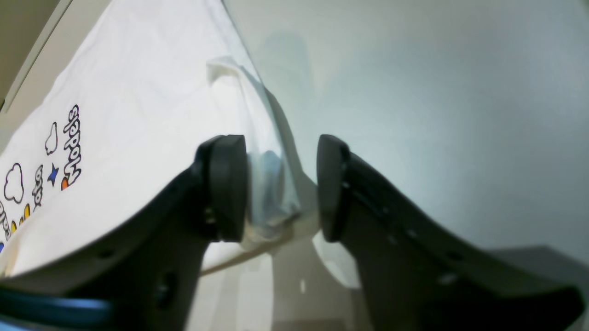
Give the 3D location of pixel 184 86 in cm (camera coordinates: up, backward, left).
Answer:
(6.6, -21.0, 9.2)

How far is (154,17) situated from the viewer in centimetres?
25.0

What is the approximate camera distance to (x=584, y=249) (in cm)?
8.6

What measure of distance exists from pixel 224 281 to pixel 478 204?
0.14 metres

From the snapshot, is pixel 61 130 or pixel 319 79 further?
pixel 61 130

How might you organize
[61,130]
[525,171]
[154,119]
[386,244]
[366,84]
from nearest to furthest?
[386,244]
[525,171]
[366,84]
[154,119]
[61,130]

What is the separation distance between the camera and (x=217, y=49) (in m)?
0.19

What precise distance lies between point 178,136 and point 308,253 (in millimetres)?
139

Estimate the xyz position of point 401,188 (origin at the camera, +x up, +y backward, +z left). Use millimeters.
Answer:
(-11, -119, -50)

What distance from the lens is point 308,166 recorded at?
5.67 inches

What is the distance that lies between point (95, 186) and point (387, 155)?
0.27 metres

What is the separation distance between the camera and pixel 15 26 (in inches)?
17.07

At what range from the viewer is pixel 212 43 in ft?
0.65

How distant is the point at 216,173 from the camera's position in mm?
84

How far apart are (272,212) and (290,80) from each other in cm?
8.2

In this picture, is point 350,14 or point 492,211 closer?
point 492,211

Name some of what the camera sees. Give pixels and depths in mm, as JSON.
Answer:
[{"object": "table", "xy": [414, 92], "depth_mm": 122}, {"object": "t-shirt", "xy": [138, 115], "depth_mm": 236}]

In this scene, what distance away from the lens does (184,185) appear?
81 mm
